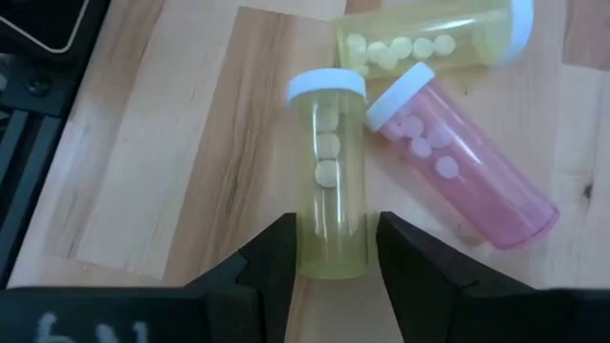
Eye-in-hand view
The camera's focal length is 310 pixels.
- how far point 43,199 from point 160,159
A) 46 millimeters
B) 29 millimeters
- A)
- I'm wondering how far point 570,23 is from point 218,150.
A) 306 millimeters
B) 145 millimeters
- B)
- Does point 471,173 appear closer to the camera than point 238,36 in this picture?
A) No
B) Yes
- B)
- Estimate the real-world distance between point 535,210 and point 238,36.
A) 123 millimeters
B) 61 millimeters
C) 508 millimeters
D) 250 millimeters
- A)
